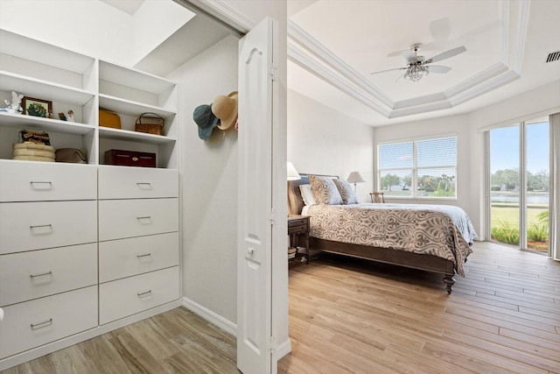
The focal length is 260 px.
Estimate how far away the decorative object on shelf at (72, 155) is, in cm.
207.8
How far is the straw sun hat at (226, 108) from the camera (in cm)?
190.4
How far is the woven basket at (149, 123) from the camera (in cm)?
250.8
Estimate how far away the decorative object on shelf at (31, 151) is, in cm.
180.2
